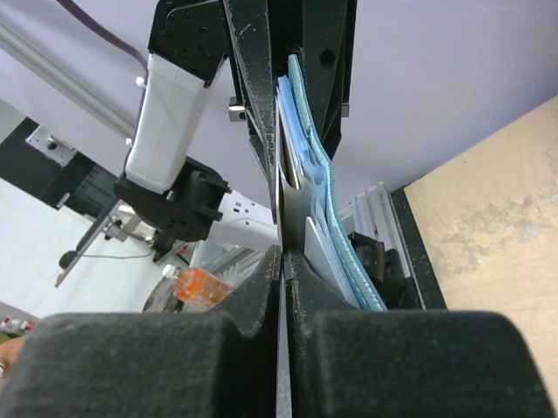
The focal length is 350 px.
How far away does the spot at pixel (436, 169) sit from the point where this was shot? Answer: That's 0.690 metres.
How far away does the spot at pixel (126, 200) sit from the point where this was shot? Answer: That's 0.424 metres.
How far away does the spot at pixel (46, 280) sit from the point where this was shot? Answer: That's 2.475 metres.
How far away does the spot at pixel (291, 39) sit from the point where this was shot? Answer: That's 0.169 metres.
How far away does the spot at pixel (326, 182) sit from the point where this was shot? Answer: That's 0.138 metres.
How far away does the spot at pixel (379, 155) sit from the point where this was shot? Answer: That's 0.726 metres.
